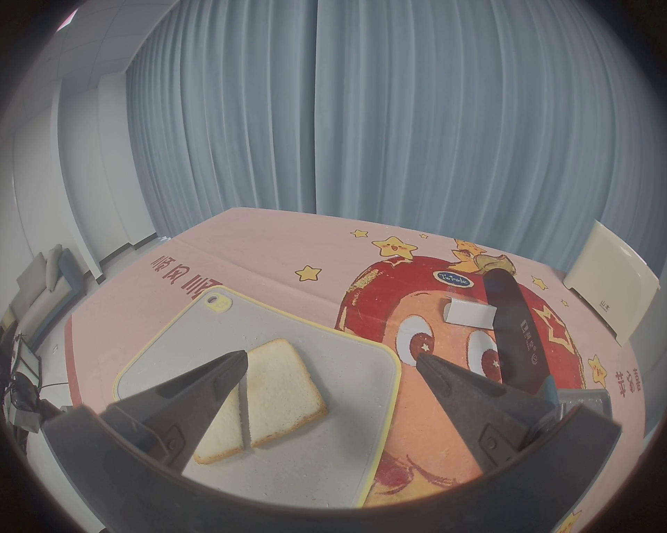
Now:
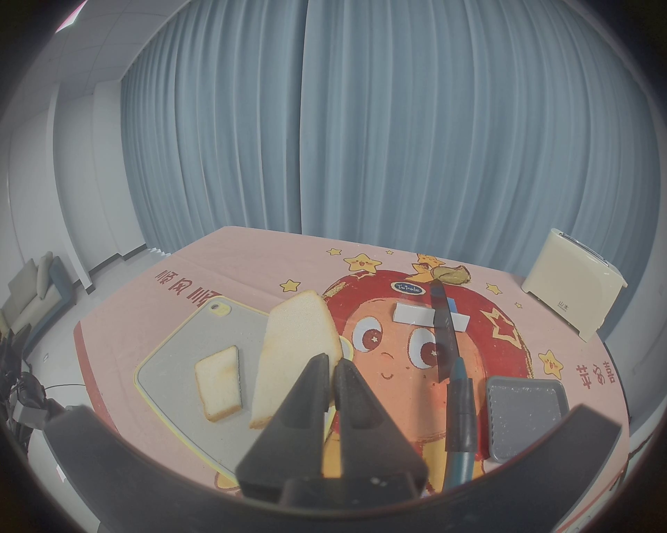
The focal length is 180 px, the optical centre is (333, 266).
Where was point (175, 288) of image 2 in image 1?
[170, 276]
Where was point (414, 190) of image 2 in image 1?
[441, 171]
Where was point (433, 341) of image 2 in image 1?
[493, 349]
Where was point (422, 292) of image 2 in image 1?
[470, 284]
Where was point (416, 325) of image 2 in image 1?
[472, 327]
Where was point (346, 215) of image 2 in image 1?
[365, 198]
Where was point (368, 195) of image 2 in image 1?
[390, 176]
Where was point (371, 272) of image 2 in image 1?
[407, 258]
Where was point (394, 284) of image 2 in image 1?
[437, 274]
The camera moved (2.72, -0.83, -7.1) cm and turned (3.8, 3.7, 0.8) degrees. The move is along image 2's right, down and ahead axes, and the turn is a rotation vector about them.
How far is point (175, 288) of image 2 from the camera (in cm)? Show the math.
In image 1: (170, 276)
Lens distortion: too large to triangulate
Depth by eye ≈ 29.9 cm
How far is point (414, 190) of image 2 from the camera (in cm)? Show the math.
In image 1: (441, 171)
Lens distortion: too large to triangulate
Depth by eye ≈ 76.4 cm
